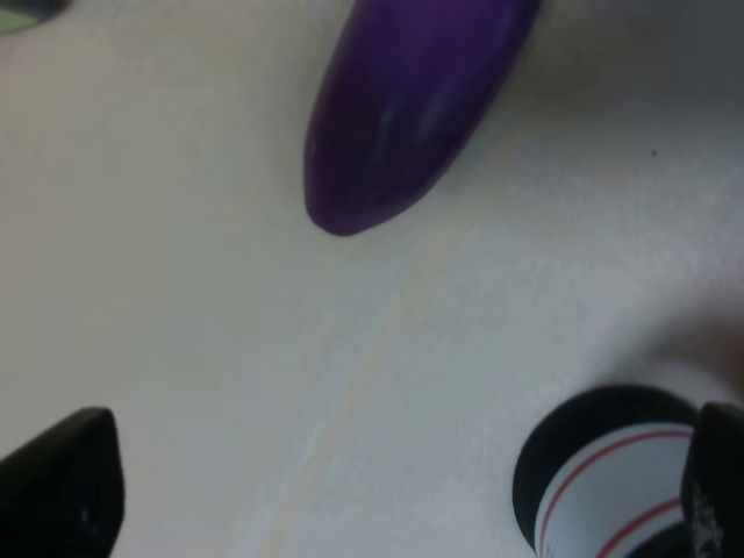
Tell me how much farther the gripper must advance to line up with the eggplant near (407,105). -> About 11.8 centimeters.
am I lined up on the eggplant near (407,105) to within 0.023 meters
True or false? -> false
